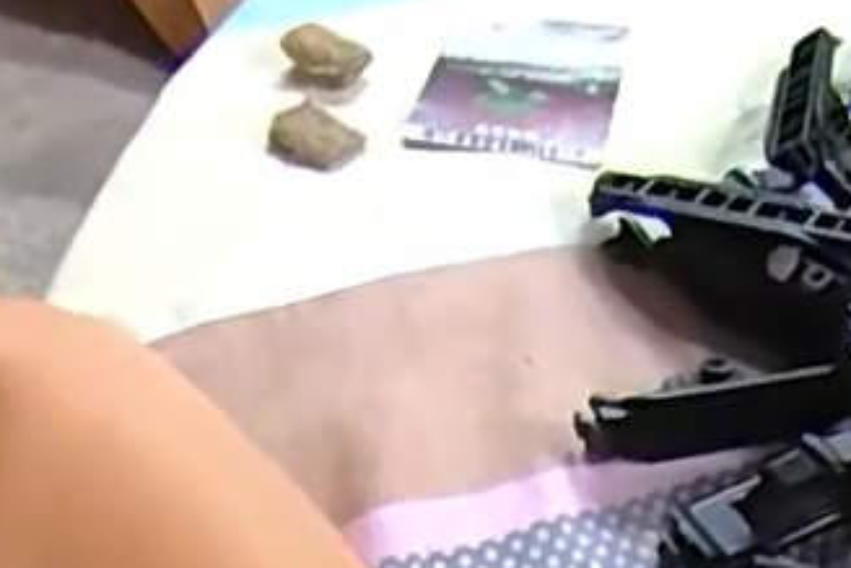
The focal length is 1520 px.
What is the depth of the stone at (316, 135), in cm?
46.4
